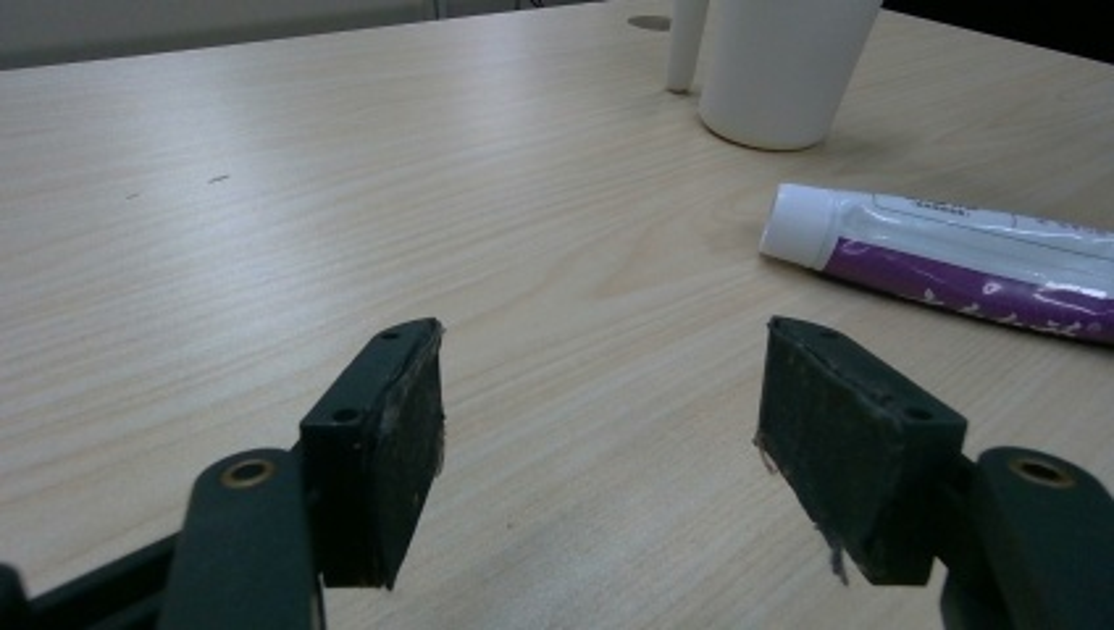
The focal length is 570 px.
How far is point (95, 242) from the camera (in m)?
0.206
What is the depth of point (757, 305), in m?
0.199
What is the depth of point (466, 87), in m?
0.344
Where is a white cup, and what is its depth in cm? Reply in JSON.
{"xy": [786, 45], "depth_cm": 25.7}
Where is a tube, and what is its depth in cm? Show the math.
Pixel: (1007, 269)
Edge pixels: (934, 305), (954, 204)
Size in pixels = sqrt((954 - 934)^2 + (305 - 204)^2) = 103 px
Physical size ≈ 3.6 cm
Depth = focal length * physical size / size in pixels = 570 * 3.6 / 103 = 19.9 cm
